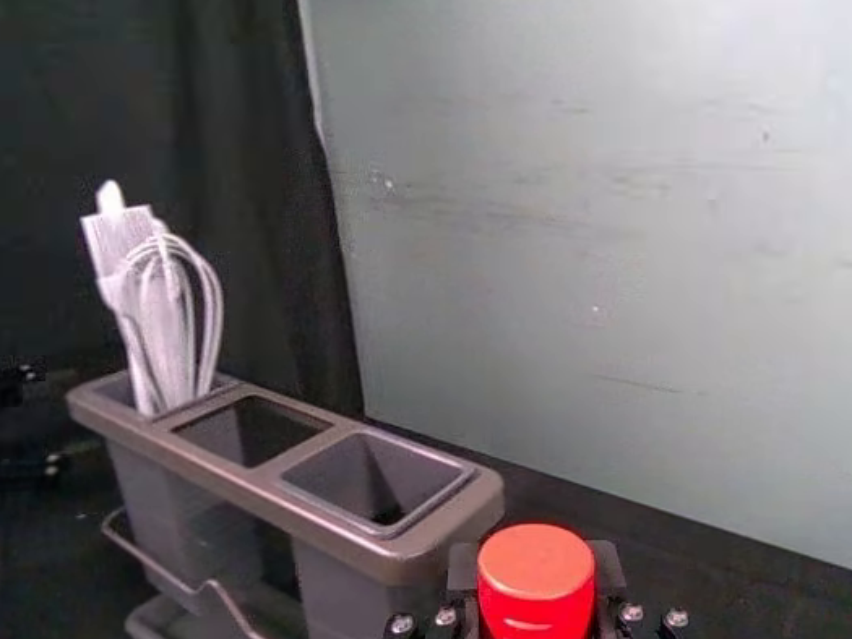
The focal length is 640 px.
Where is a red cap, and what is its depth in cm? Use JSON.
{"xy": [534, 579], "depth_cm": 12.6}
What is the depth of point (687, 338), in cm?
74.2
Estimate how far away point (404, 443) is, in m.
0.27
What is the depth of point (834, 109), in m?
0.58
